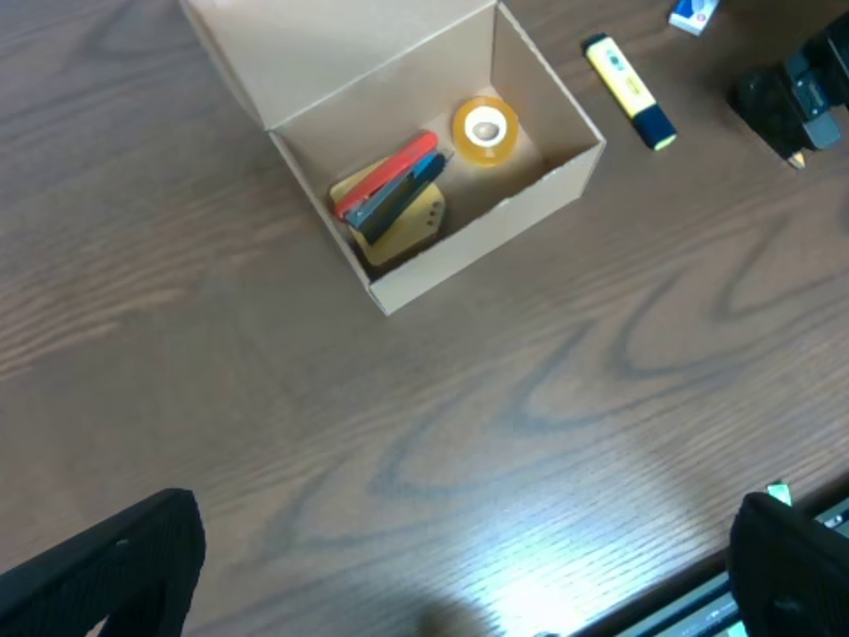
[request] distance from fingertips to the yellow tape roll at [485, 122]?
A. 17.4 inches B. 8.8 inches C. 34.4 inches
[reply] A
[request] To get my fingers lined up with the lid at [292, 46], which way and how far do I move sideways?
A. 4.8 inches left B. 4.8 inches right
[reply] A
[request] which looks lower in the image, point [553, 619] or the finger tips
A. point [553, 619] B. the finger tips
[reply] A
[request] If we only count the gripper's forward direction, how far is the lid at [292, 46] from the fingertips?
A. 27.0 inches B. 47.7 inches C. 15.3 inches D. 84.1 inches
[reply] C
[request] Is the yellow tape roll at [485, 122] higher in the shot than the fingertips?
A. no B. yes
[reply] B
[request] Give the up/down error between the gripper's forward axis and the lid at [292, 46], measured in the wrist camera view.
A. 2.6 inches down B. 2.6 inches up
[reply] B
